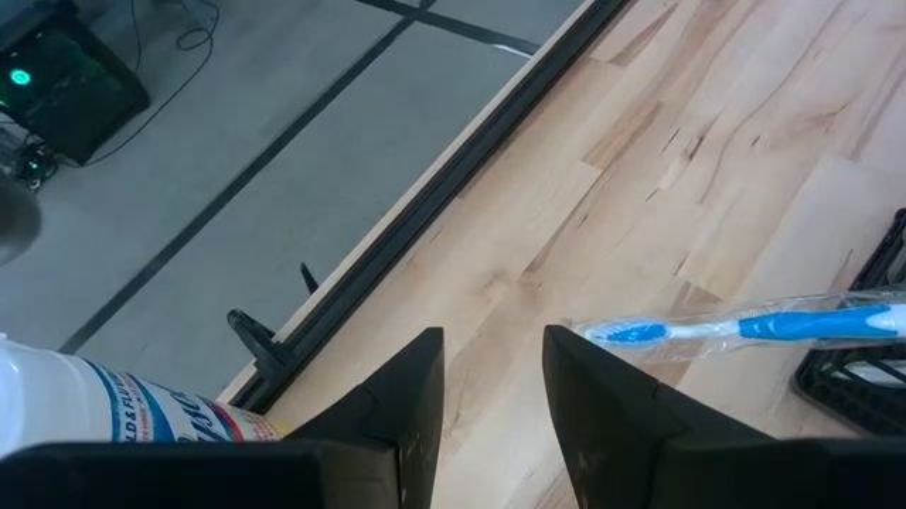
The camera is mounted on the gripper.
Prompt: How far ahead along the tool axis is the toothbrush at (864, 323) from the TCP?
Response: 6.8 cm

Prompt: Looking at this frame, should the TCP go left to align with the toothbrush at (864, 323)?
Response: No

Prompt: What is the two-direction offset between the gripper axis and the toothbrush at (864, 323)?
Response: Right by 15.5 cm, down by 3.2 cm

